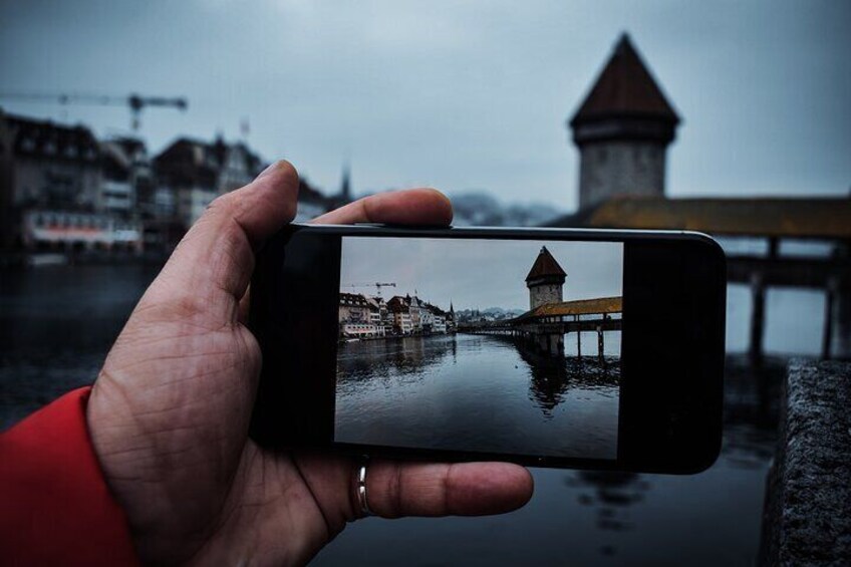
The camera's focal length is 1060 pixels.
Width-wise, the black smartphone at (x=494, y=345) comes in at 2.9 in.
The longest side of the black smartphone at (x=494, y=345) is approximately 5.9 in.
